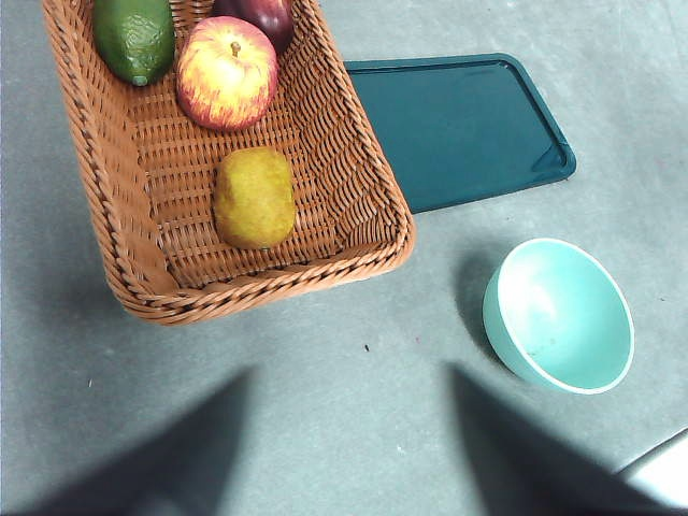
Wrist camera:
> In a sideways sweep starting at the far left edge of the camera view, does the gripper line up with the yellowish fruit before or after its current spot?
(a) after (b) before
(b) before
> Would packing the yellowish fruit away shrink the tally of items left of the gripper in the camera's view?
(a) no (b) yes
(b) yes
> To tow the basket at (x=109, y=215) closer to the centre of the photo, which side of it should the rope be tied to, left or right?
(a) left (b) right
(b) right
